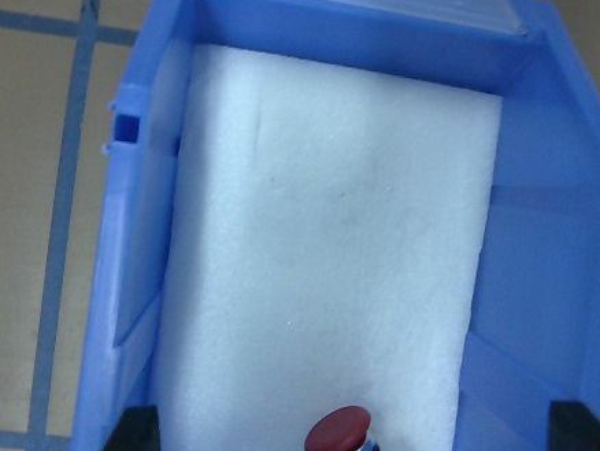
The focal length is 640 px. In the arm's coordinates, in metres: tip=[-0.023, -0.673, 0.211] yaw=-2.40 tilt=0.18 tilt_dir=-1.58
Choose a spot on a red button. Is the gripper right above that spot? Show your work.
Red button: at (337, 436)
Where the gripper would land: (284, 306)
Error right in the picture ≈ 0.023 m
Error up in the picture ≈ -0.061 m
Picture right, in the arm's axes = (cos(yaw), sin(yaw)) = (cos(-2.40), sin(-2.40)) = (-0.737, -0.675)
Picture up, in the arm's axes = (-sin(yaw), cos(yaw)) = (0.675, -0.737)
Move = error right × picture right + error up × picture up = 0.023 × (-0.737, -0.675) + (-0.061) × (0.675, -0.737) = (-0.058, 0.029) m
Target = tip + move = (-0.023, -0.673) + (-0.058, 0.029) = (-0.081, -0.644) m
Distance to move = √((-0.058)² + 0.029²) = 0.065 m
Lined up (within 0.02 m)? 0.065 ≥ 0.02, so no
